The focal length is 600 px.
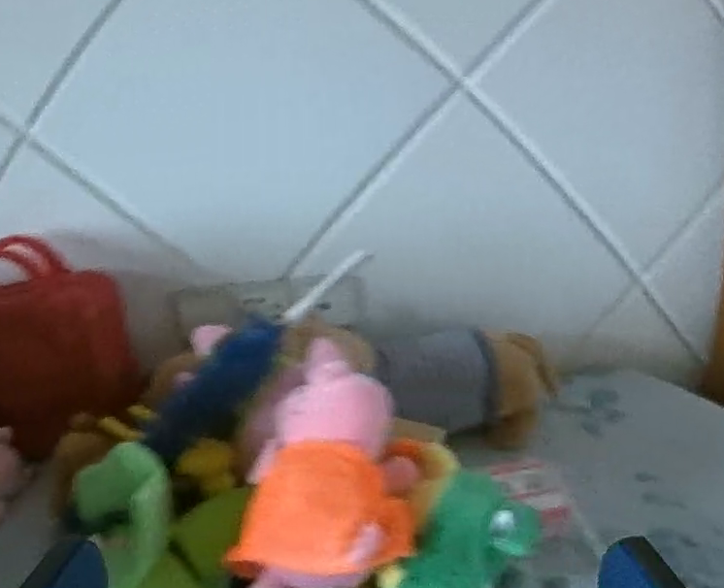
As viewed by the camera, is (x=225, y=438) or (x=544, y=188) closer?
(x=225, y=438)

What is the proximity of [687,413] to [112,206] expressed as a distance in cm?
84.8

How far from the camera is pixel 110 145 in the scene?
72.9 cm

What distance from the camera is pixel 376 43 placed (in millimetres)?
732

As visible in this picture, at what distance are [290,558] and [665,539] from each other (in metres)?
0.41

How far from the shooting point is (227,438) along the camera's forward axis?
0.53 meters

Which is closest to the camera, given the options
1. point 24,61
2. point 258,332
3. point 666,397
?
point 258,332

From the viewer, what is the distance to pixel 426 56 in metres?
0.74

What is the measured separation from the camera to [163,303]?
0.80 m

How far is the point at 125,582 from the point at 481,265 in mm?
638

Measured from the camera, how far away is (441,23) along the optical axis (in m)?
0.73

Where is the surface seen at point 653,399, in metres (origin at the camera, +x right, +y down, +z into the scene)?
(0.429, 0.145, 0.792)

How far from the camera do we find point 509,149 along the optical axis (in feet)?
2.62

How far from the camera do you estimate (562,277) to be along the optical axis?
0.87 m

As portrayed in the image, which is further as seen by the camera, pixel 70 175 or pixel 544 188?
pixel 544 188

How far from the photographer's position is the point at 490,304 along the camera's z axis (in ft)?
2.85

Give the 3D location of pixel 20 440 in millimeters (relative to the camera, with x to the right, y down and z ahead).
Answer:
(-442, 178, 664)

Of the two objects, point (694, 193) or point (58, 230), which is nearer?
point (58, 230)

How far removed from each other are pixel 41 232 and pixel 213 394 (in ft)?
1.44

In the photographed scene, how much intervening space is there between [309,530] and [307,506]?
1.7 centimetres

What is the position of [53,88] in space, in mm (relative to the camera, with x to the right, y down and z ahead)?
(-408, -286, 693)

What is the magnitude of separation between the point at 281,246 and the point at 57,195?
0.32 m

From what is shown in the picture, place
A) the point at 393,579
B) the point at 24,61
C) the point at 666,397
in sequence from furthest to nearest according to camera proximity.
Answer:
1. the point at 666,397
2. the point at 24,61
3. the point at 393,579
